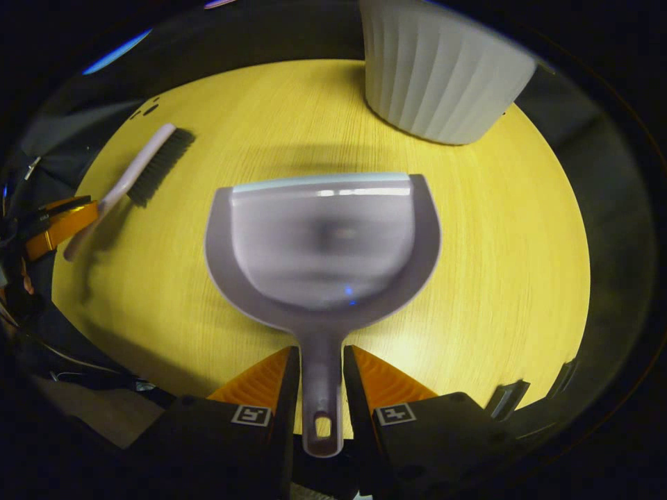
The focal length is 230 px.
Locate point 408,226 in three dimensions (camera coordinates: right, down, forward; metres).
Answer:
(0.067, -0.024, 0.189)

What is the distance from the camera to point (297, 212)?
0.194 m

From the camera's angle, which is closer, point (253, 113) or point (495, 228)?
point (495, 228)

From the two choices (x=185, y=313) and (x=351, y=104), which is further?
(x=351, y=104)

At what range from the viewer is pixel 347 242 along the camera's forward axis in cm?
19.0

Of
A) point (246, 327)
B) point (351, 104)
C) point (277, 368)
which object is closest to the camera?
point (277, 368)

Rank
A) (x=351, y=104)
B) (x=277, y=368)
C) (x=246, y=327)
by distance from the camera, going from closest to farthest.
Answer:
(x=277, y=368), (x=246, y=327), (x=351, y=104)

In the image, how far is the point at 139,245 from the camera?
213 mm

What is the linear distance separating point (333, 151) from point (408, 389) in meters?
0.253

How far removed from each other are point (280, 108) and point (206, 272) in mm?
273

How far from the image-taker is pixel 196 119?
282 millimetres

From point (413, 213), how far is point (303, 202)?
0.099 metres

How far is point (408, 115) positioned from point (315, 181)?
5.69 inches

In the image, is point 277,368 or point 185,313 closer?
point 277,368

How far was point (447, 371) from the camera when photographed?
0.163 meters

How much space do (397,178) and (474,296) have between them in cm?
14.6

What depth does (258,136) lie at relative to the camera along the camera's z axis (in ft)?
0.809

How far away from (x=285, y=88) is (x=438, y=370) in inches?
18.91

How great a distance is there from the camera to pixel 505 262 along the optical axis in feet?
0.614

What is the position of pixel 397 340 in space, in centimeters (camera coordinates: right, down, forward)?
(5.8, 9.0, 17.5)

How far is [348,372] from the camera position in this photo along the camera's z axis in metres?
0.109

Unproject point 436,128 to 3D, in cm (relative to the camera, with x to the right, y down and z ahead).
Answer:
(11.9, -15.4, 19.6)

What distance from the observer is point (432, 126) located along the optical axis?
195 millimetres
